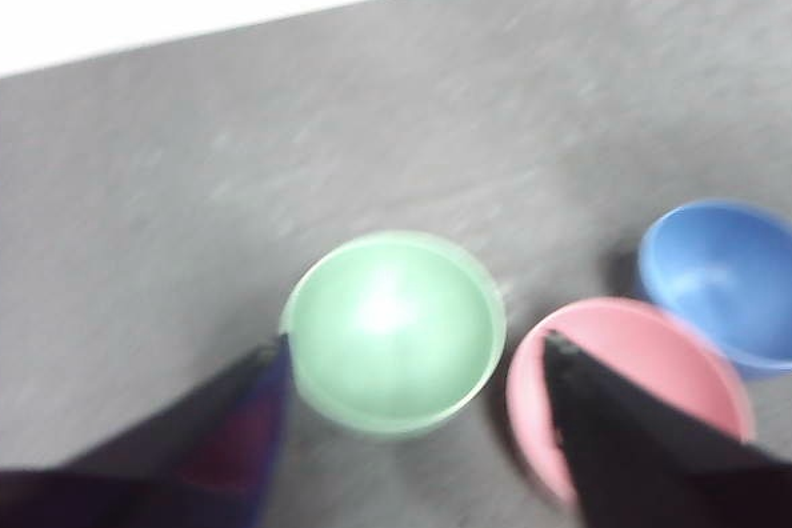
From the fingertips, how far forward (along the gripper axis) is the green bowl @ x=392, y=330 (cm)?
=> About 31.7 centimeters
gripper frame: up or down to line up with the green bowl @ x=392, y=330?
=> Down
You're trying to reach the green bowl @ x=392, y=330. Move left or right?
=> Left
